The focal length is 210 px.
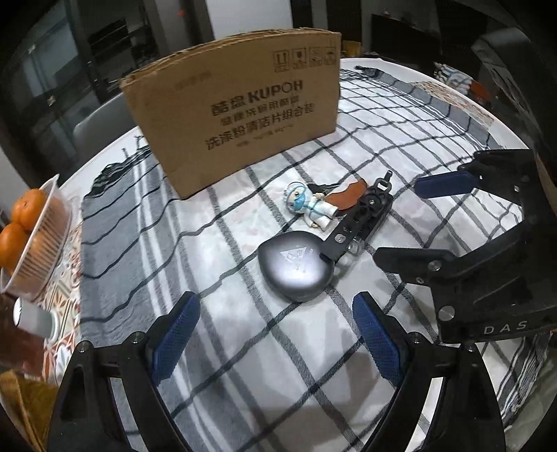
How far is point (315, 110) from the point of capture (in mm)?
225

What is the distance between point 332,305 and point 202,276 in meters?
0.11

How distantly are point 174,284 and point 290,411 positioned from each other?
143mm

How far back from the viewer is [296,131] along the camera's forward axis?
0.24 m

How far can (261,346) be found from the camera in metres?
0.14

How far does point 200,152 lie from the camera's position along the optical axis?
19.4 centimetres

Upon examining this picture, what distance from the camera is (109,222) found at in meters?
0.23

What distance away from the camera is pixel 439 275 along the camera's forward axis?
7.4cm

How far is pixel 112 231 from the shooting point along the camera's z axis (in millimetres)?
221

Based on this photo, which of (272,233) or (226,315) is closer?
(226,315)

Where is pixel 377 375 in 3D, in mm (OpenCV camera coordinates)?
(73, 100, 117)

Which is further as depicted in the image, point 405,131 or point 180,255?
point 405,131

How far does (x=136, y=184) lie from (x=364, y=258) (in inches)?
12.41

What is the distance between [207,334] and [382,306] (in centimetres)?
13.7

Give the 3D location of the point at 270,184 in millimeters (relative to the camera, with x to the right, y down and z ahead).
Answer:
(-6, -56, 226)

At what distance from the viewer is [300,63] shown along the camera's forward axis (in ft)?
0.54

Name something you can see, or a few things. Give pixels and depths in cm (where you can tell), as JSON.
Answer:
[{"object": "checked tablecloth", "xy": [244, 365], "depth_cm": 13.4}, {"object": "brown leather tag", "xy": [348, 195], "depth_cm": 19.3}, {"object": "small white cylinder", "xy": [35, 318]}, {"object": "black plastic bracket", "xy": [362, 221], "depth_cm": 15.4}, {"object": "grey rounded case", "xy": [296, 266], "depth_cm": 14.5}, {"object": "open cardboard box", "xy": [240, 115], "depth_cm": 18.5}]

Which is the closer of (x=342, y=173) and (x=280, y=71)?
(x=280, y=71)
